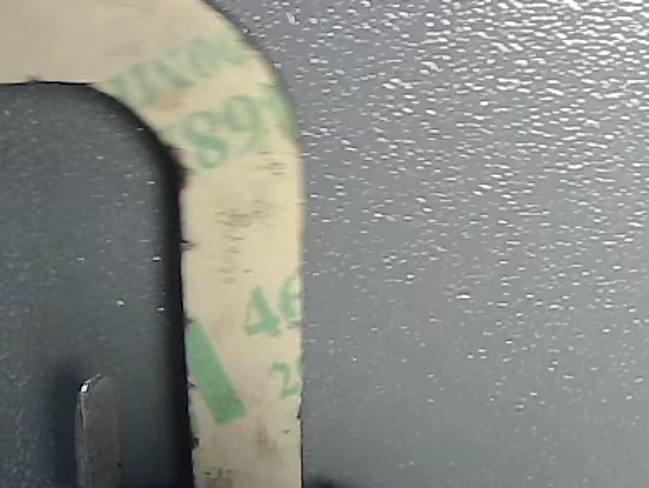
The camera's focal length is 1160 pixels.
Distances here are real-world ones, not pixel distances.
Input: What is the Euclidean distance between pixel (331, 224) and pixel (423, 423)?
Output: 23 mm
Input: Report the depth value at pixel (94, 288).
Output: 107 mm
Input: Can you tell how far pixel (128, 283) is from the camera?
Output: 107 mm
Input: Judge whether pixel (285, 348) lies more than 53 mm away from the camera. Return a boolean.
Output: true
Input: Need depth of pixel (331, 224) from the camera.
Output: 107 mm
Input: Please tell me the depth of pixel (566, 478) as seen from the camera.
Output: 117 mm
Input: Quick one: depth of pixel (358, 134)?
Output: 104 mm
